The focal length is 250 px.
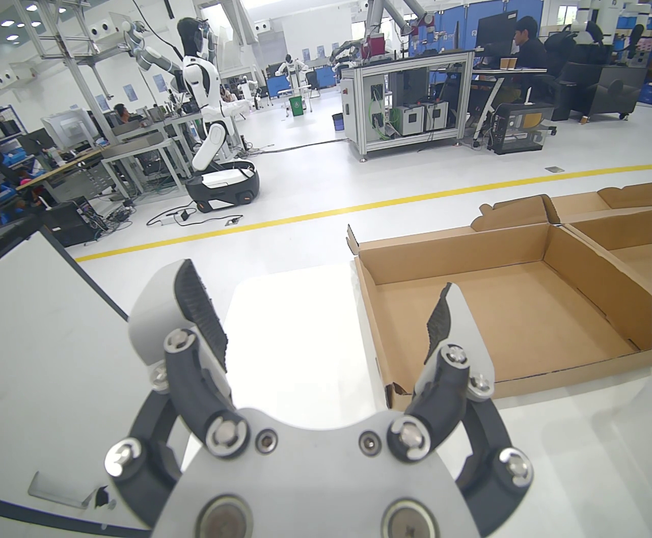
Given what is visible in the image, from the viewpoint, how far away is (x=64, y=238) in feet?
8.038

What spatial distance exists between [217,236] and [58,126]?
257.7 cm

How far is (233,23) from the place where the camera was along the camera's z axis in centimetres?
517.5

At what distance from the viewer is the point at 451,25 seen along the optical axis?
2.400 meters

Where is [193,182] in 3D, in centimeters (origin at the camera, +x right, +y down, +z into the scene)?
(-122.3, -88.6, 234.3)

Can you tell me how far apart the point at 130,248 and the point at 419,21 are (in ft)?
12.222

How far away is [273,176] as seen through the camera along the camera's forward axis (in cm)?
298.0

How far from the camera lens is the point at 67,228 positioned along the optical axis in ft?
7.882

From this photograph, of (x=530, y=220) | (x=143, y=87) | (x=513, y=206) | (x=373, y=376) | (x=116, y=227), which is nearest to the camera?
(x=373, y=376)

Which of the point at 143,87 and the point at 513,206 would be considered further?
the point at 143,87

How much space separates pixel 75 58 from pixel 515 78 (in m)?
5.209

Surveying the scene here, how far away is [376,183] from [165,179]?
3177mm

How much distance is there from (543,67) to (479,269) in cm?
341.9

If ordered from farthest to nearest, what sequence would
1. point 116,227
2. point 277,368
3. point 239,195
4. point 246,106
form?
point 116,227 > point 239,195 > point 246,106 > point 277,368

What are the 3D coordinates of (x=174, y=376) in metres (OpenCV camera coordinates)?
(-0.043, 0.031, 0.072)

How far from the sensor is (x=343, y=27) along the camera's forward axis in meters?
5.117

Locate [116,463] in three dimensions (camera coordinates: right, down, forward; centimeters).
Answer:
(-5.3, 5.0, 5.9)

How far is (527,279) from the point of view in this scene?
1.201ft

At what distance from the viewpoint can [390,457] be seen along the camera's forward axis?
5.8 centimetres

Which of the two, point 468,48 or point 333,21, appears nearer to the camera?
point 468,48

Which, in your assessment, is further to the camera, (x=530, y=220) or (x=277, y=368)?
(x=530, y=220)

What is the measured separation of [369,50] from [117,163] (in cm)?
345.2

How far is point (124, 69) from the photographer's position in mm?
4198
